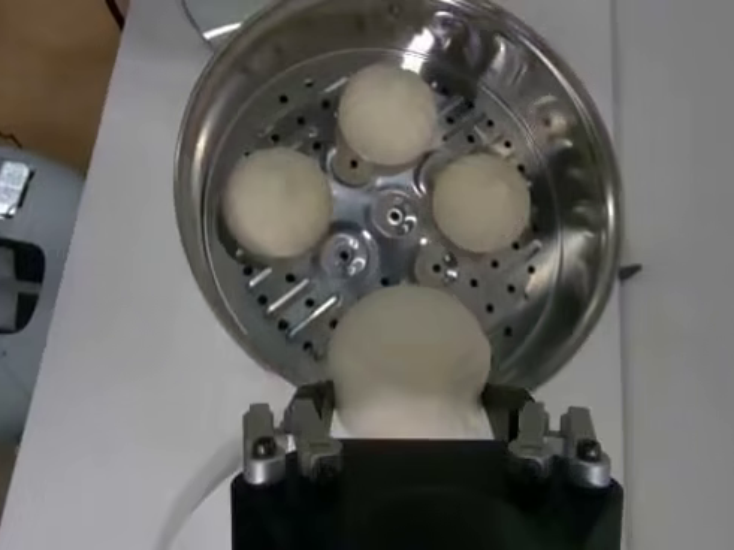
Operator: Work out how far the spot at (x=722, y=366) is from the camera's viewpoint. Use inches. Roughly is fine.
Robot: 23
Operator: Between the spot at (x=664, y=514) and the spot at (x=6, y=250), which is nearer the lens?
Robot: spot at (x=664, y=514)
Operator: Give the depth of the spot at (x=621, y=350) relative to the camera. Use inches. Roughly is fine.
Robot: 22
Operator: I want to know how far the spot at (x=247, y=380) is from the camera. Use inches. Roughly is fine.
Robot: 19
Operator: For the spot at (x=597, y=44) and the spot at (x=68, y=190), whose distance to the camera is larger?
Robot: spot at (x=68, y=190)
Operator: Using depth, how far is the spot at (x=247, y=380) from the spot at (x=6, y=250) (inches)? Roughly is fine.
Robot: 30
